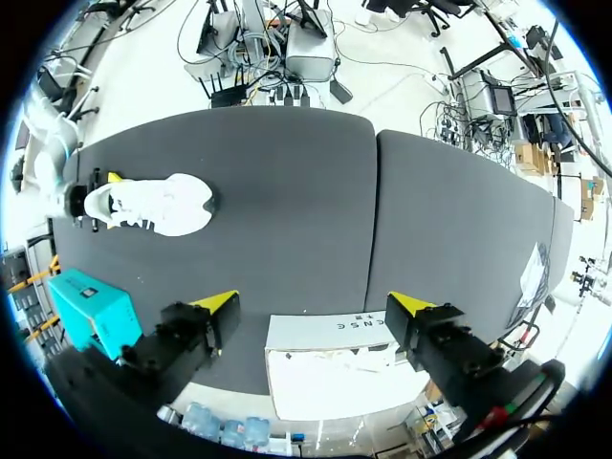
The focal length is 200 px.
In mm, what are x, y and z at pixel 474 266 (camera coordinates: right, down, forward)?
(440, 111, 399)

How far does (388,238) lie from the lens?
1.192 ft

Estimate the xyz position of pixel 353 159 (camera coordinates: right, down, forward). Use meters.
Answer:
(0.076, -0.116, 0.338)

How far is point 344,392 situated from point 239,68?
4.508ft

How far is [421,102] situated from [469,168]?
107.0 cm

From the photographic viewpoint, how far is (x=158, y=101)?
89.4 cm

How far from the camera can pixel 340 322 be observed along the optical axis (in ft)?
1.136

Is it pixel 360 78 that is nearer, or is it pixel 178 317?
pixel 178 317

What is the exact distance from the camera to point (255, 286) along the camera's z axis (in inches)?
14.00

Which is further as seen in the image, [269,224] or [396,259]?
[396,259]

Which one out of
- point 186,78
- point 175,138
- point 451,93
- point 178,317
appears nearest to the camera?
point 178,317

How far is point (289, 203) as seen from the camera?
13.37 inches

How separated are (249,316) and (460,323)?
383 mm

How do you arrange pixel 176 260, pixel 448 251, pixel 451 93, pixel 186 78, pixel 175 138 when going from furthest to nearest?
pixel 451 93 → pixel 186 78 → pixel 448 251 → pixel 176 260 → pixel 175 138

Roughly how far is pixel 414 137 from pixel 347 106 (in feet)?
2.862

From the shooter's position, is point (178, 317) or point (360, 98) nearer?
point (178, 317)

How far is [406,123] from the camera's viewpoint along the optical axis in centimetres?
107.3

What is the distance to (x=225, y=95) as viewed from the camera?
84.9 centimetres

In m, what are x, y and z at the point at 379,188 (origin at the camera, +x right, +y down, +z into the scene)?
(0.125, -0.066, 0.350)

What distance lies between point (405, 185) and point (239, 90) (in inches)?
38.88

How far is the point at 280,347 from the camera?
27.4cm

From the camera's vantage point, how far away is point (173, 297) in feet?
1.138

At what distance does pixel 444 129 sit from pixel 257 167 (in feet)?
4.500
